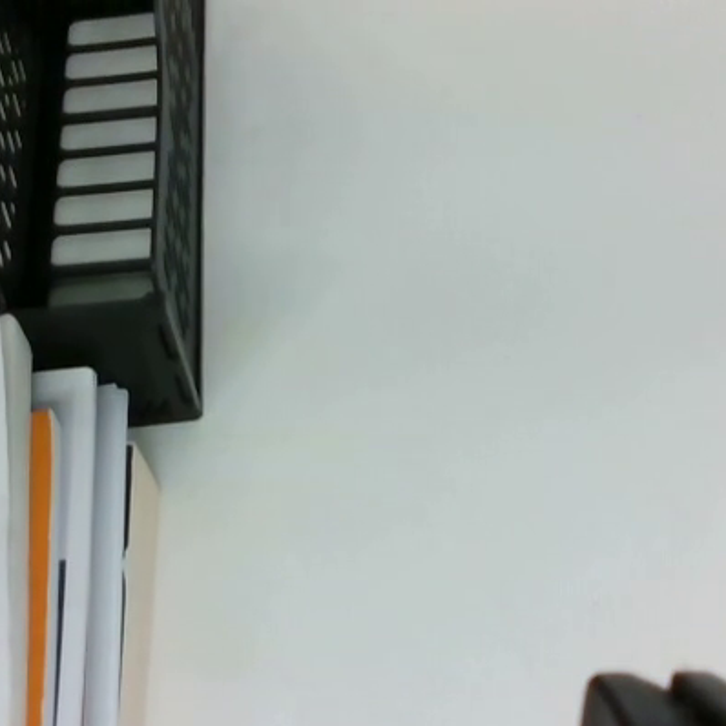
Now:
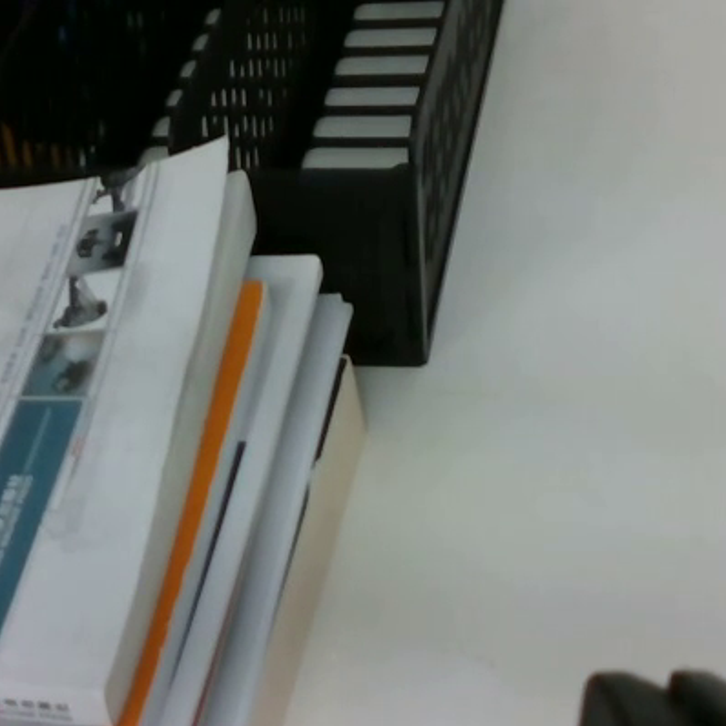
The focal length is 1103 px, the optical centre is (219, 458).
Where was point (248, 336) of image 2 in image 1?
[49, 468]
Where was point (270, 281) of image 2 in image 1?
[53, 401]
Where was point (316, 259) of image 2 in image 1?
[89, 371]
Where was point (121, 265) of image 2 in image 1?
out of view
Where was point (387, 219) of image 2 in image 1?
[144, 331]
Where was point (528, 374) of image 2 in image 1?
[282, 411]
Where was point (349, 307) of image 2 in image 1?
[124, 393]
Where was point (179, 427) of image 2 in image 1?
[11, 584]
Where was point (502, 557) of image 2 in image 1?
[287, 586]
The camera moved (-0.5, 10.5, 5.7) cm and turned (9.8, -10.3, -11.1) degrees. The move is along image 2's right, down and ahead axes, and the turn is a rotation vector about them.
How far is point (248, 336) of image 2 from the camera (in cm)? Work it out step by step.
In image 1: (49, 468)
Lens distortion: small
Without the rotation = (49, 468) rotated by (-9.8, 10.3, 11.1) degrees = (230, 643)
Parallax in y = 643 - 336 = 307 px
Pixels from centre = 643 - 458 = 185 px
Depth = (focal length * move down - pixels from centre * move ahead) / parallax = (1103 * 10.5 - 185 * 5.7) / 307 = (11581.5 - 1054.5) / 307 = 10527 / 307 = 34.3 cm
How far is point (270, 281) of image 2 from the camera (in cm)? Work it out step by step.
In image 1: (53, 401)
Lens distortion: small
Without the rotation = (53, 401) rotated by (-9.8, 10.3, 11.1) degrees = (247, 578)
Parallax in y = 578 - 281 = 297 px
Pixels from centre = 578 - 458 = 120 px
Depth = (focal length * move down - pixels from centre * move ahead) / parallax = (1103 * 10.5 - 120 * 5.7) / 297 = (11581.5 - 684) / 297 = 10897.5 / 297 = 36.7 cm
